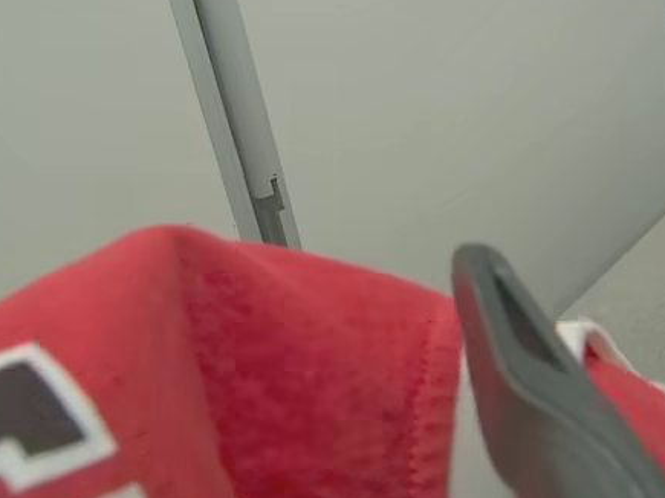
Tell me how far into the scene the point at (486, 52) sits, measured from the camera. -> 1.010 m
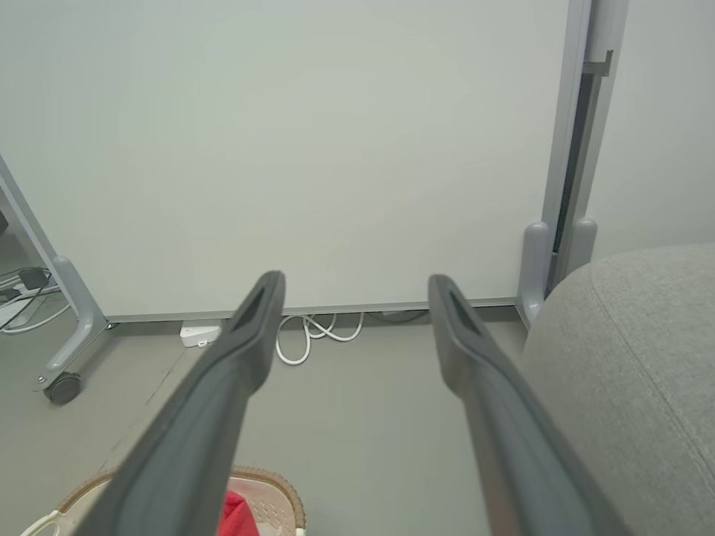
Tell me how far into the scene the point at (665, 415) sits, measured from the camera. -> 0.219 m
